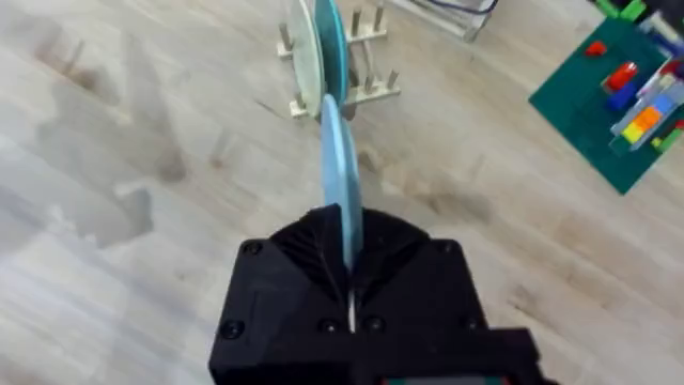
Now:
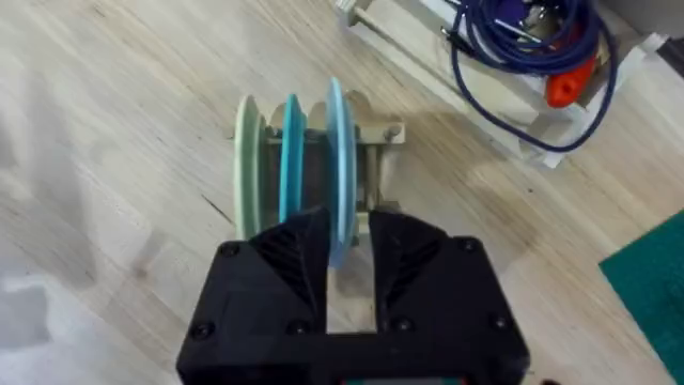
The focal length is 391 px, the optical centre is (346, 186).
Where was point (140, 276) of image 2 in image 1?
[216, 166]
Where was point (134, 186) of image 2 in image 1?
[205, 101]
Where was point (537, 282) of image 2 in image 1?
[492, 119]
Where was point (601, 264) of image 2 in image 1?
[530, 100]
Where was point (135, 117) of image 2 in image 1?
[200, 54]
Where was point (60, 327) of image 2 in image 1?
[161, 216]
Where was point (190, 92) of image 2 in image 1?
[237, 32]
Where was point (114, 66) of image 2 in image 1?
[182, 23]
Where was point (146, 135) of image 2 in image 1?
[210, 65]
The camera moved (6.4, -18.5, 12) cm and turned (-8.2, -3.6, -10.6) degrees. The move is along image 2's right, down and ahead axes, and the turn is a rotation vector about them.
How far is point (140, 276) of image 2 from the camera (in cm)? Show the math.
Same point in image 1: (216, 166)
Lens distortion: small
Without the rotation = (216, 166) rotated by (8.2, 3.6, 10.6) degrees = (251, 89)
Disparity in y = 89 − 276 = -187 px
Pixels from centre = 89 − 186 = -97 px
Depth = (focal length × move down − pixels from centre × move ahead) / disparity = (391 × (-18.5) − (-97) × 12) / (-187) = (-7233.5 − (-1164)) / (-187) = -6069.5 / (-187) = 32.5 cm
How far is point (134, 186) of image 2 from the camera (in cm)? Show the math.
Same point in image 1: (205, 101)
Lens distortion: small
Without the rotation = (205, 101) rotated by (8.2, 3.6, 10.6) degrees = (250, 19)
Disparity in y = 19 − 186 = -167 px
Pixels from centre = 19 − 186 = -167 px
Depth = (focal length × move down − pixels from centre × move ahead) / disparity = (391 × (-18.5) − (-167) × 12) / (-167) = (-7233.5 − (-2004)) / (-167) = -5229.5 / (-167) = 31.3 cm
